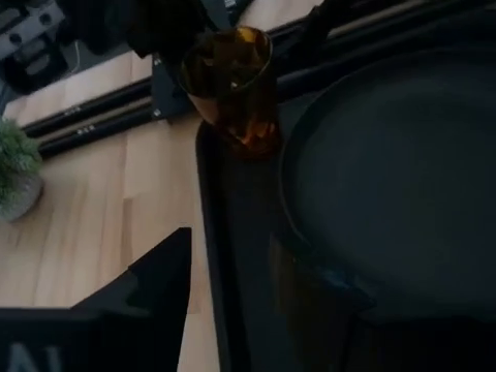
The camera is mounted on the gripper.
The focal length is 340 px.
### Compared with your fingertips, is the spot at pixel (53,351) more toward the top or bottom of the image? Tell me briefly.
The spot at pixel (53,351) is nearer the bottom of the image than the fingertips.

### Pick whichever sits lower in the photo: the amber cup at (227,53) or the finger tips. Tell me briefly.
The finger tips are lower in the photo.

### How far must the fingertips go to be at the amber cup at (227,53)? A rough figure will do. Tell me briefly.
265 mm away.

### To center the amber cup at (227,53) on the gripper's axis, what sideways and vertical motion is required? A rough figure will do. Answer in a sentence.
It's 10 mm to the right and 69 mm up in the gripper's frame.

